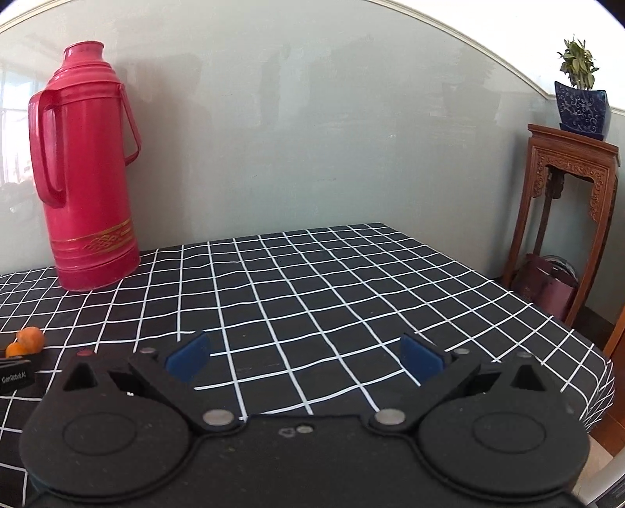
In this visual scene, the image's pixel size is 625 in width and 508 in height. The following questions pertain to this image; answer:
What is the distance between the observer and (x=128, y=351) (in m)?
0.229

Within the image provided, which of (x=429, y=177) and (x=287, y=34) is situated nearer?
(x=287, y=34)

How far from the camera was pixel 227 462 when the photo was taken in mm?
43

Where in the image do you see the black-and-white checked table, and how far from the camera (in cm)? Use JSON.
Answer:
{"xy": [352, 297], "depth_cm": 33.5}

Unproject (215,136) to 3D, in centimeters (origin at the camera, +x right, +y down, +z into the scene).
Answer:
(-15.4, -21.9, 44.8)

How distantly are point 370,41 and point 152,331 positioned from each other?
644 millimetres

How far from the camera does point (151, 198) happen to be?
444 mm

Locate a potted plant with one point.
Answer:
[580, 94]

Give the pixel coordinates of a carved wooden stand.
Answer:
[597, 177]

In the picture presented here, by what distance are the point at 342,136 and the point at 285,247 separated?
0.254 meters

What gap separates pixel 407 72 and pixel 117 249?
66.4 cm

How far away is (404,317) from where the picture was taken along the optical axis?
29.6 centimetres

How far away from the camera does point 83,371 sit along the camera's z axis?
6.6cm

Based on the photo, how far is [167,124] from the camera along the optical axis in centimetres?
40.8

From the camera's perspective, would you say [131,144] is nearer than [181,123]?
Yes

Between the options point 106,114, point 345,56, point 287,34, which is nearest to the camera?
point 106,114

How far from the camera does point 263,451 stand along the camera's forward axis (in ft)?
0.153

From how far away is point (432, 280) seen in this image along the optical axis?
0.372m

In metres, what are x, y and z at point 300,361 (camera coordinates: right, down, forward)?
(-0.004, 0.082, 0.238)

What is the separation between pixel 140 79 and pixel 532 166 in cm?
96.5
